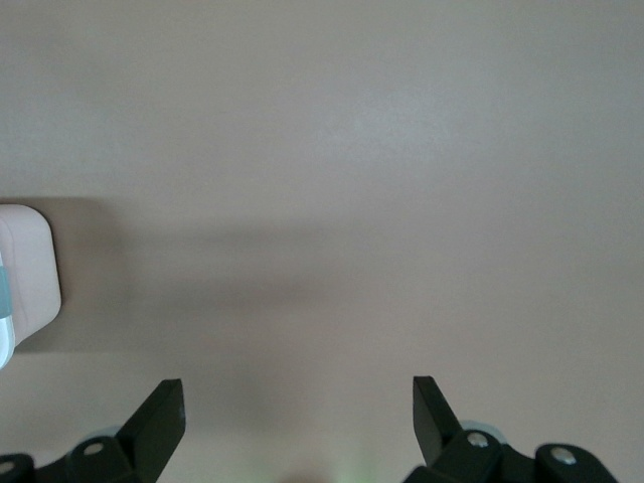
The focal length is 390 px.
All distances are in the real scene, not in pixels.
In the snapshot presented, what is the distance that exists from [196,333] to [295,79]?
42.6 cm

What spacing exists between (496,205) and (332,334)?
1.063ft

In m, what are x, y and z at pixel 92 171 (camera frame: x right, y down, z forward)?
(-0.356, -0.110, 0.592)

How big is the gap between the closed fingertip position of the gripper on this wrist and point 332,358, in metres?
0.494

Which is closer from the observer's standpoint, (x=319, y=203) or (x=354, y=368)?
(x=319, y=203)

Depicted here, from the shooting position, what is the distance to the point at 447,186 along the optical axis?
1.911ft

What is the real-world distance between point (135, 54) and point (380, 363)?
602mm

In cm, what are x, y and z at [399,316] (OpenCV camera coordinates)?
(12.1, 11.7, 62.3)

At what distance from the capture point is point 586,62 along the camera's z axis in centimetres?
54.5

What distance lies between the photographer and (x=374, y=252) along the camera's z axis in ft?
1.983

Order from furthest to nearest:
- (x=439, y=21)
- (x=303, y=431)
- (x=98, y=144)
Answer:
(x=303, y=431)
(x=98, y=144)
(x=439, y=21)

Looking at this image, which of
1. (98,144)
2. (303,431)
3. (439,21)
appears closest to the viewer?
(439,21)

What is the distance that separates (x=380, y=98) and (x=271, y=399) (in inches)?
20.23

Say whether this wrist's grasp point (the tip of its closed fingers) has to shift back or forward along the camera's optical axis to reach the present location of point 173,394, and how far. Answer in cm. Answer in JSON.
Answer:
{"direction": "back", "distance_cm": 2.4}

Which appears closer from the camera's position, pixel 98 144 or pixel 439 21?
pixel 439 21

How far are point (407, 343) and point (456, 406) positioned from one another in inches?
5.58

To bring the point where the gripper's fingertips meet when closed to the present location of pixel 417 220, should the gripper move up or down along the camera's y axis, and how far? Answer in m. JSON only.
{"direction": "up", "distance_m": 0.094}

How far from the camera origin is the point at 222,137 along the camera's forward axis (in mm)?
578

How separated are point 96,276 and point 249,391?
12.33 inches

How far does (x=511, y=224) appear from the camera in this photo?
591 mm

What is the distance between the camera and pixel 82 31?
555 mm

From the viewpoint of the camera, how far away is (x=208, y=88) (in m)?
0.565

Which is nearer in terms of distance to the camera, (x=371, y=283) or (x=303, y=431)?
(x=371, y=283)

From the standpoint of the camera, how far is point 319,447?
67.1 cm

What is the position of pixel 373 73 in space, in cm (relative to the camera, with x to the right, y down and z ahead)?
(7.1, -24.2, 55.6)

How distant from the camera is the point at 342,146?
576mm

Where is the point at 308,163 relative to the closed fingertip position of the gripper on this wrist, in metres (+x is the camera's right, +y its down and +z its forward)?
(-0.013, -0.178, 0.418)
